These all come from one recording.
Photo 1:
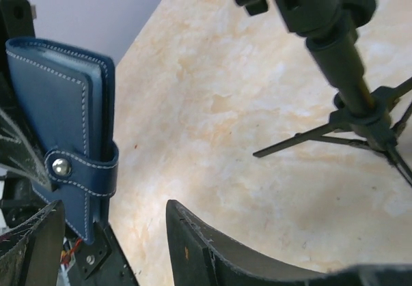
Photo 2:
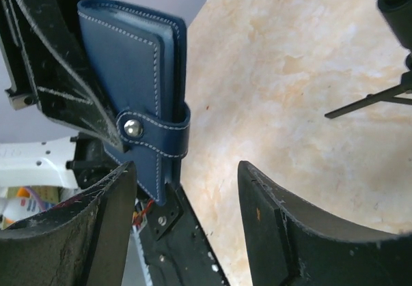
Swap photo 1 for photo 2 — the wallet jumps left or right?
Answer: right
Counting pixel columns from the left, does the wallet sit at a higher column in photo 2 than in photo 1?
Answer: yes
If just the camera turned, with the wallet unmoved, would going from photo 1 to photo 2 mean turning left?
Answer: yes
